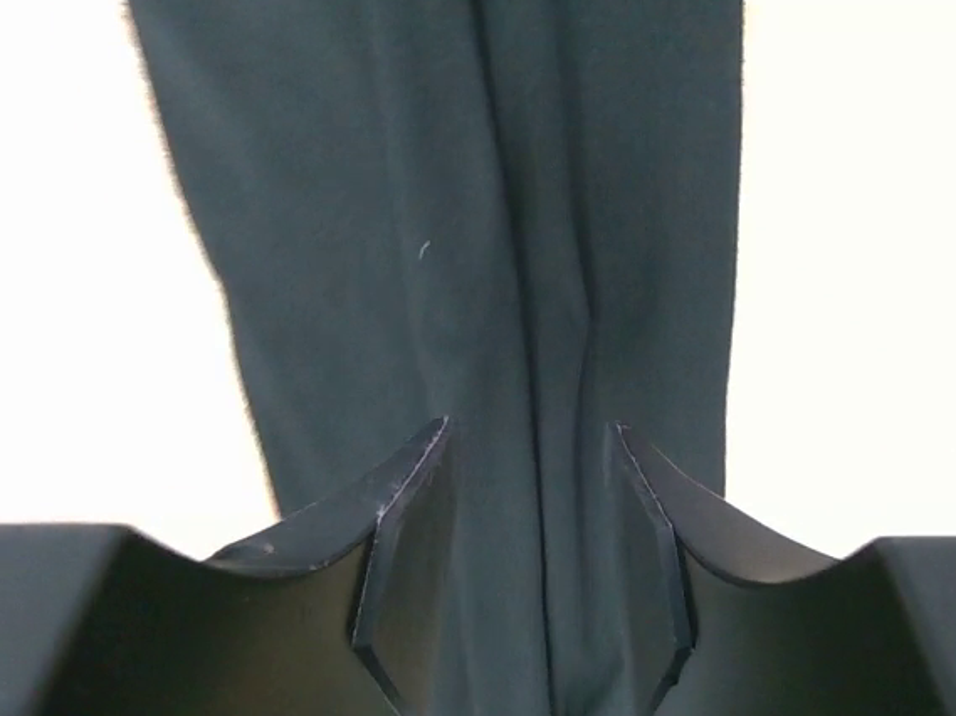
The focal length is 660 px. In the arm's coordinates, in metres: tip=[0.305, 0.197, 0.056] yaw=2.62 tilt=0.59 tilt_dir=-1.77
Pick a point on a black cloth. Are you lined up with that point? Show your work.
Black cloth: at (457, 162)
Spot straight below the gripper: (558, 376)
Error right in the picture: about -0.027 m
Error up in the picture: about 0.058 m
Picture right, in the arm's axes = (cos(yaw), sin(yaw)) = (cos(2.62), sin(2.62)) = (-0.867, 0.498)
Picture up, in the arm's axes = (-sin(yaw), cos(yaw)) = (-0.498, -0.867)
Move = error right * picture right + error up * picture up = -0.027 * (-0.867, 0.498) + 0.058 * (-0.498, -0.867) = (-0.005, -0.064) m
Goal = tip + move = (0.305, 0.197) + (-0.005, -0.064) = (0.300, 0.133) m
Length of the move = sqrt((-0.005)^2 + (-0.064)^2) = 0.064 m
Lined up (within 0.02 m)? 0.064 >= 0.02, so no
